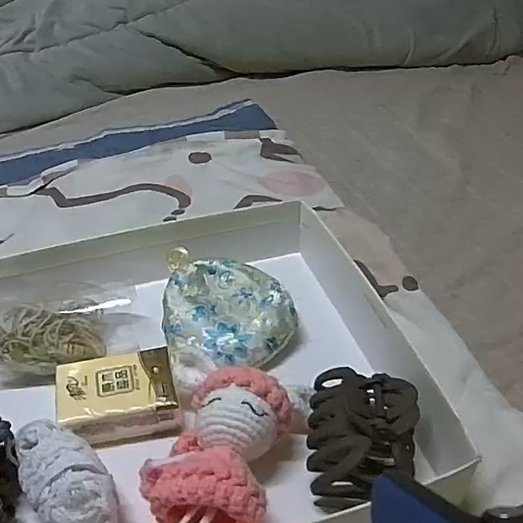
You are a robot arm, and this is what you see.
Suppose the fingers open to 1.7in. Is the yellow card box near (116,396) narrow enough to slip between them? nope
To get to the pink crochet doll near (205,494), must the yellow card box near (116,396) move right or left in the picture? right
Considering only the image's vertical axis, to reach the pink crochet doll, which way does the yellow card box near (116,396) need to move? down
